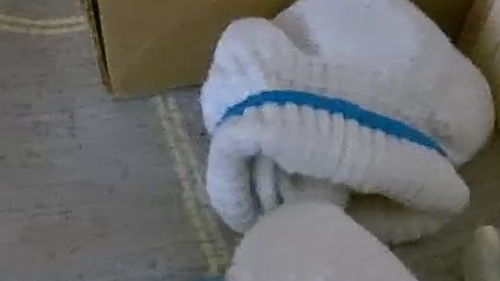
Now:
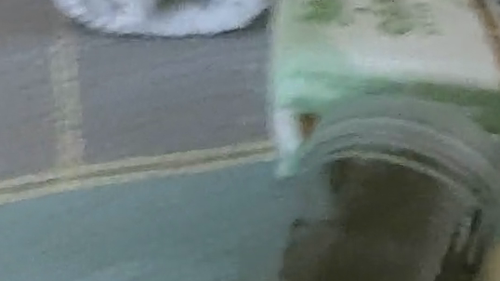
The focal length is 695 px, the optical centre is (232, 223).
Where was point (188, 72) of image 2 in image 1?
out of view
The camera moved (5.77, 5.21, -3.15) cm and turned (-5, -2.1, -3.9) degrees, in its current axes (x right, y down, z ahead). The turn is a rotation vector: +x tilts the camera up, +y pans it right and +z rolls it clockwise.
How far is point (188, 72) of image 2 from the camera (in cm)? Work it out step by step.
Match in image 1: out of view, so can't triangulate
Depth by eye ~ 21.2 cm
